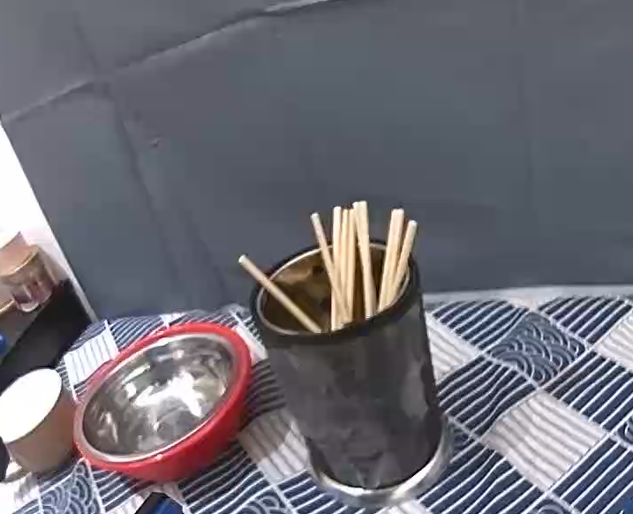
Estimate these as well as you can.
deeper of the surface at (613, 49) and the surface at (502, 253) ... The surface at (502, 253).
distance camera to the surface at (321, 78) ... 0.464 meters.
foreground pick, the surface at (384, 343) vs the surface at (68, 279) ... The surface at (384, 343).
the surface at (346, 509) distance to camera ... 0.373 meters.
depth at the surface at (490, 498) ... 0.344 meters.
the surface at (346, 509) / the surface at (613, 49) distance ... 0.423 meters.
estimated 3D distance, the surface at (321, 78) to the surface at (502, 253) ... 0.240 meters.
